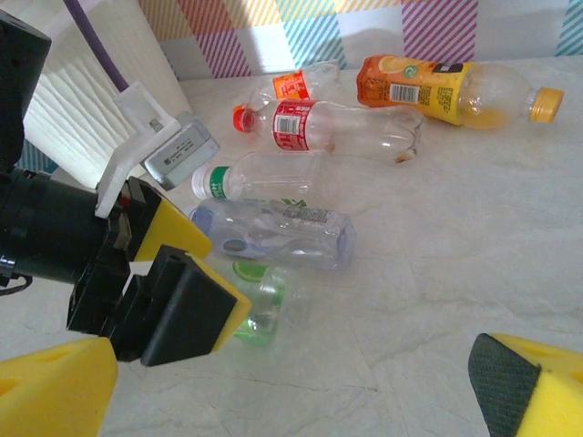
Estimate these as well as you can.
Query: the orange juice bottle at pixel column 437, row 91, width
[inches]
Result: Looks like 2.4in.
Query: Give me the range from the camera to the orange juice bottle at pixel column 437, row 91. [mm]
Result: Close to 367mm.
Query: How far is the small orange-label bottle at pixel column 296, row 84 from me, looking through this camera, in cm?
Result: I'd say 45.8cm.
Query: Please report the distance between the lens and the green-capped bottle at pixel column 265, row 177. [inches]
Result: It's about 14.1in away.
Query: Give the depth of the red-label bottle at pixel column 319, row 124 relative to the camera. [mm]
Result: The red-label bottle at pixel column 319, row 124 sits about 395mm away.
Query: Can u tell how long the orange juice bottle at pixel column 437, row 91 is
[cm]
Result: About 20.1cm.
